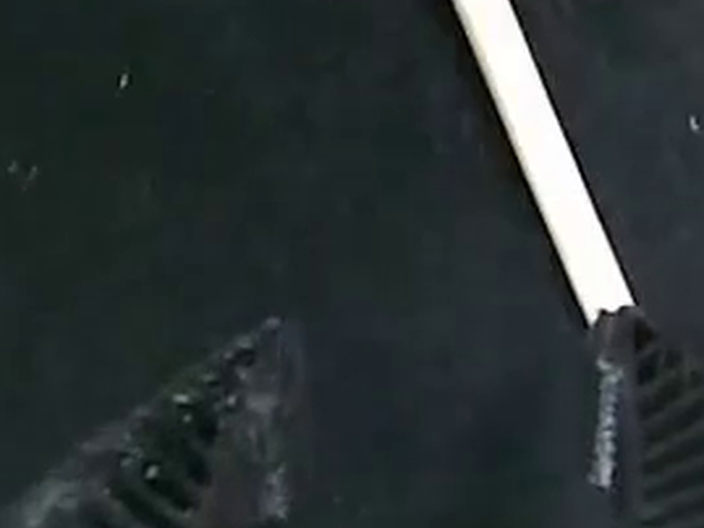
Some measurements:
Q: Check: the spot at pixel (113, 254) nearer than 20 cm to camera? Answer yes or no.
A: Yes
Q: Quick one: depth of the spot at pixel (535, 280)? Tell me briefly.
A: Somewhere near 14.1 cm.
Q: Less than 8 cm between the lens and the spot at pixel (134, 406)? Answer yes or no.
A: No
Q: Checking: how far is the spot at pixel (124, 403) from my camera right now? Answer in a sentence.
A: The camera is 14.5 cm from the spot at pixel (124, 403).
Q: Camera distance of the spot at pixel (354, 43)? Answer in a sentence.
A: It's roughly 13.6 cm from the lens.
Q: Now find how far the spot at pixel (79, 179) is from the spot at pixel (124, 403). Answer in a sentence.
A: They're about 2.7 cm apart.
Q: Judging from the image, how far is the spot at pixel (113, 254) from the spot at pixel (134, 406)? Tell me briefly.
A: ~1.9 cm
